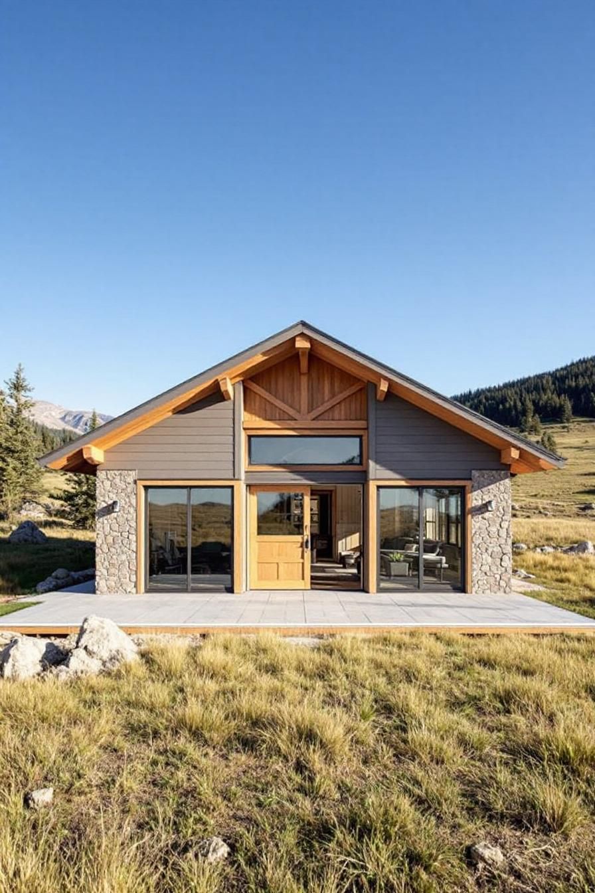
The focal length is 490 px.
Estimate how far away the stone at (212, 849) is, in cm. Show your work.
Opposite edges: (198, 850), (230, 850)
Physical size ≈ 20.1 cm
Size in pixels = 230 - 198 = 32 px
Depth = focal length · physical size / size in pixels = 490 · 20.1 / 32 = 307.8 cm
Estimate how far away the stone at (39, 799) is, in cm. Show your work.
Opposite edges: (25, 801), (53, 795)
Physical size ≈ 21.1 cm
Size in pixels = √((53 - 25)² + (801 - 795)²) = 29 px
Depth = focal length · physical size / size in pixels = 490 · 21.1 / 29 = 356.5 cm
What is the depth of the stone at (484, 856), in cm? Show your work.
Opposite edges: (467, 855), (504, 855)
Physical size ≈ 22.7 cm
Size in pixels = 504 - 467 = 37 px
Depth = focal length · physical size / size in pixels = 490 · 22.7 / 37 = 300.6 cm
